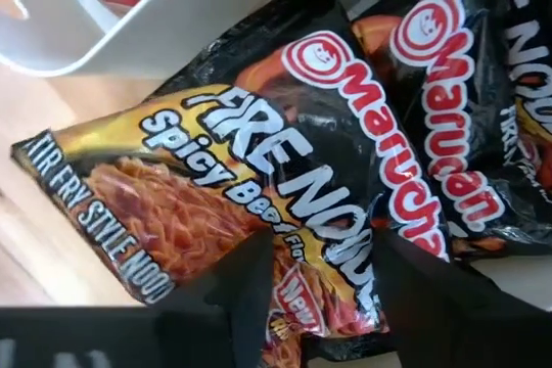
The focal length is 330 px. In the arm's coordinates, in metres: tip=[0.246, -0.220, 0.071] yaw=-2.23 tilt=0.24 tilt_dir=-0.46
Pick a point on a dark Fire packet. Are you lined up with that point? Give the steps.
Dark Fire packet: pixel (216, 194)
Spot straight below the gripper: (324, 242)
Gap right in the image ≈ -0.031 m
Gap up in the image ≈ 0.019 m
Image right, in the arm's axes = (cos(yaw), sin(yaw)) = (cos(-2.23), sin(-2.23)) = (-0.612, -0.790)
Image up, in the arm's axes = (-sin(yaw), cos(yaw)) = (0.790, -0.612)
Move = gap right * image right + gap up * image up = -0.031 * (-0.612, -0.790) + 0.019 * (0.790, -0.612) = (0.034, 0.013) m
New position = tip + move = (0.246, -0.220) + (0.034, 0.013) = (0.280, -0.207) m
Length of the move = sqrt(0.034^2 + 0.013^2) = 0.036 m
Lined up (within 0.02 m)? 0.036 >= 0.02, so no
